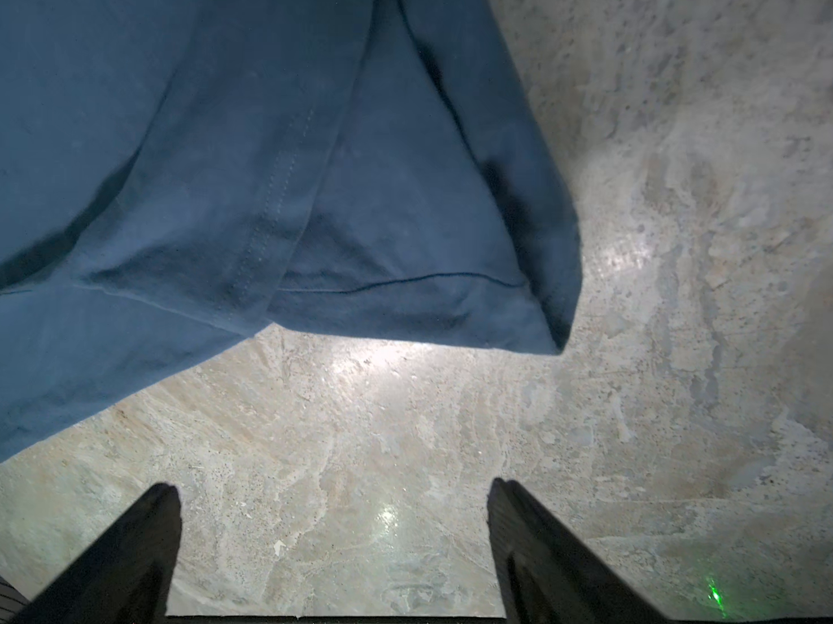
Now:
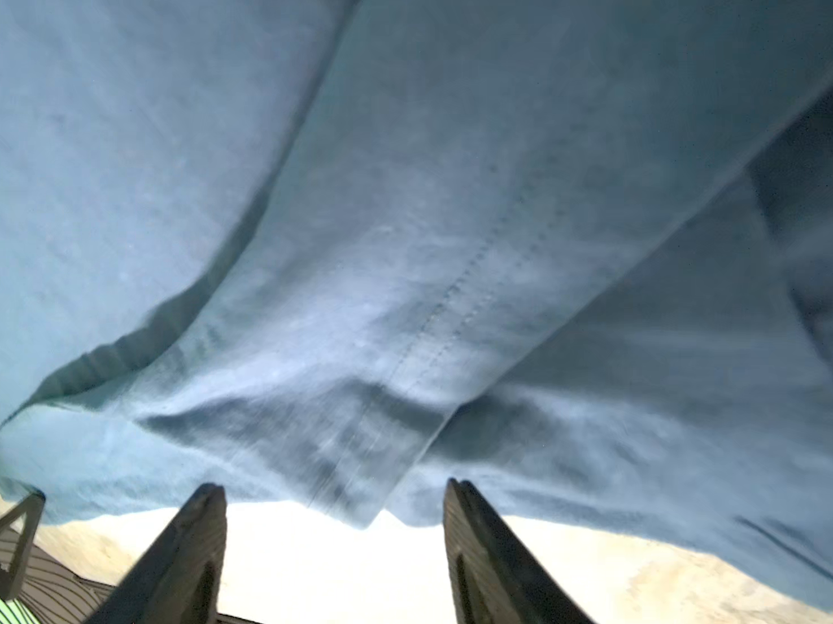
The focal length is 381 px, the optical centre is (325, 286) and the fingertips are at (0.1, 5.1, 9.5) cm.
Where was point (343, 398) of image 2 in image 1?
[238, 230]
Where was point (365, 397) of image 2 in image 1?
[252, 225]
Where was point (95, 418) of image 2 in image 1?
[37, 298]
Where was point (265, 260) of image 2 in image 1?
[177, 101]
